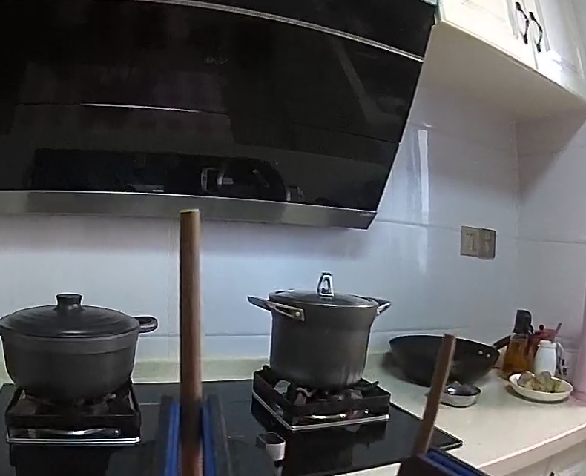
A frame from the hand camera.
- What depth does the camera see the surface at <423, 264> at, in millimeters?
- About 1344mm from the camera.
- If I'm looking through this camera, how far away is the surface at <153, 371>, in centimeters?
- Its depth is about 97.0cm.
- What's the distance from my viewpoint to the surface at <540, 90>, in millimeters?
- 1203mm or so.
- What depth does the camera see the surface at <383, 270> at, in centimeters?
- About 128.1cm from the camera.
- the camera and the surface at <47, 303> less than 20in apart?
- no
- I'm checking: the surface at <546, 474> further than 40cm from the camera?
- yes
